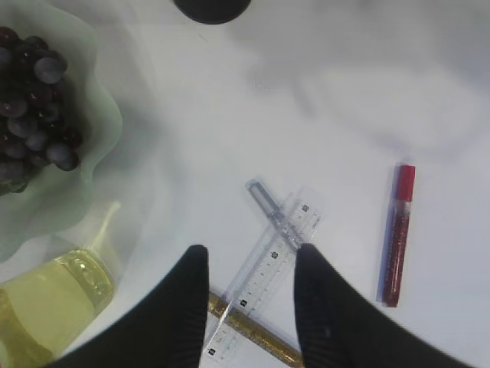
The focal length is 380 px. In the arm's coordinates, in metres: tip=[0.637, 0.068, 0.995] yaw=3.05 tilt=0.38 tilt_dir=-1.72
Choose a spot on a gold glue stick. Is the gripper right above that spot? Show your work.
Gold glue stick: at (253, 333)
Going straight down, the gripper lands at: (243, 209)
Gap right in the image ≈ 0.010 m
Gap up in the image ≈ -0.109 m
Image right, in the arm's axes = (cos(yaw), sin(yaw)) = (cos(3.05), sin(3.05)) = (-0.996, 0.091)
Image up, in the arm's axes = (-sin(yaw), cos(yaw)) = (-0.091, -0.996)
Move = gap right × image right + gap up × image up = 0.010 × (-0.996, 0.091) + (-0.109) × (-0.091, -0.996) = (0.000, 0.109) m
Goal = tip + move = (0.637, 0.068) + (0.000, 0.109) = (0.637, 0.177) m
Length of the move = √(0.000² + 0.109²) = 0.109 m
Lined up (within 0.02 m)? 0.109 ≥ 0.02, so no
